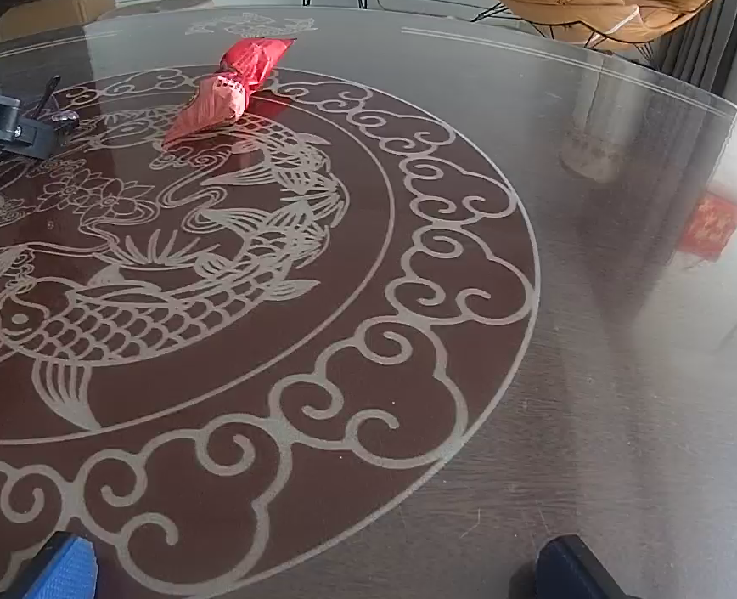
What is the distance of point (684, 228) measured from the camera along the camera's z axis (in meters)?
0.228

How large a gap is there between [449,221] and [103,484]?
153mm

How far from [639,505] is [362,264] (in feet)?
0.381

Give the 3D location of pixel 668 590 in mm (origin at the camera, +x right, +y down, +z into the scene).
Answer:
(81, 70, 104)

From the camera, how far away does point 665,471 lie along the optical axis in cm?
13.0

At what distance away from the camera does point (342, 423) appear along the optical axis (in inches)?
5.23

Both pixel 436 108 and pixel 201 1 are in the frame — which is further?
pixel 201 1

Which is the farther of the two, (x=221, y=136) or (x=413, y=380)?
(x=221, y=136)

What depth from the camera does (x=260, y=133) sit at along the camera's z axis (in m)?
0.245

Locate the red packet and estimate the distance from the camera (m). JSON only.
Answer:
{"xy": [232, 87], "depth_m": 0.227}

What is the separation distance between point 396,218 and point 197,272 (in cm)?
7.7

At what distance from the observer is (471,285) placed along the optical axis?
6.95 inches

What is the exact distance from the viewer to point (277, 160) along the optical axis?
0.227 m

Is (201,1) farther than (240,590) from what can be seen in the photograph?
Yes

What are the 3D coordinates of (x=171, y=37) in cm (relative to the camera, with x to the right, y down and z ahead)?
(-15.7, -22.9, 38.2)

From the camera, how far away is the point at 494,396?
0.471 feet

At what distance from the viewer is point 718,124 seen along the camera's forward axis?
1.235 feet

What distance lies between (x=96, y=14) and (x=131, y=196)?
288.0cm
